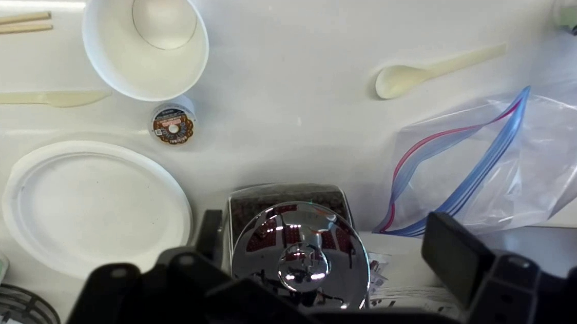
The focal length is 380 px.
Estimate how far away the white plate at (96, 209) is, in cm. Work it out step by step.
True size ≈ 22.0 cm
Edges: (4, 216), (185, 198)
Size in the image = √((185 − 4)² + (216 − 198)²) = 182 px
Distance = focal length × true size / size in the image = 380 × 22.0 / 182 = 45.9 cm
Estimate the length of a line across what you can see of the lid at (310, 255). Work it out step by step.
True size ≈ 13.9 cm
Edges: (246, 227), (368, 282)
Size in the image = √((368 − 246)² + (282 − 227)²) = 134 px
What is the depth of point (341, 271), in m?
0.367
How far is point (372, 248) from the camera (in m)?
0.549
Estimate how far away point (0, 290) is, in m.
0.535
